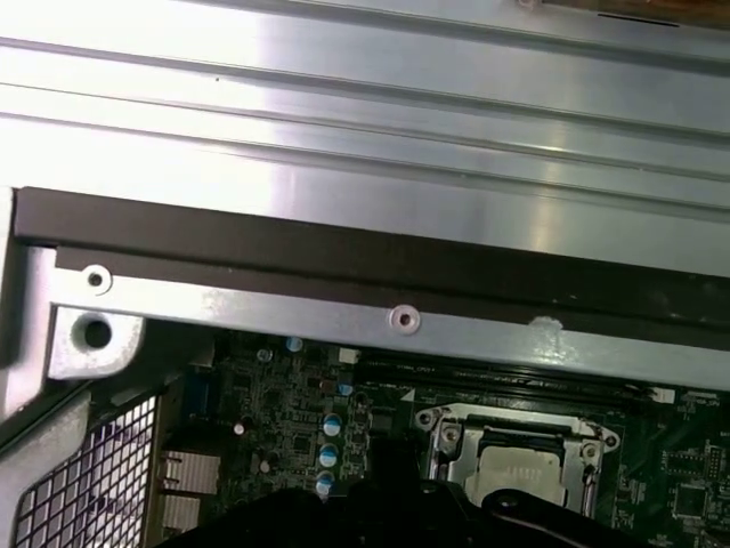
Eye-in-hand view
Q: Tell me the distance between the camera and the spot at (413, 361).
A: About 219 mm.
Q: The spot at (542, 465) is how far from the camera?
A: 217 mm or so.
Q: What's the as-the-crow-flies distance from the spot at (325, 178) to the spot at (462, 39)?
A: About 104 mm, straight-line.
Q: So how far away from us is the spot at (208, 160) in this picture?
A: The camera is 236 mm from the spot at (208, 160).
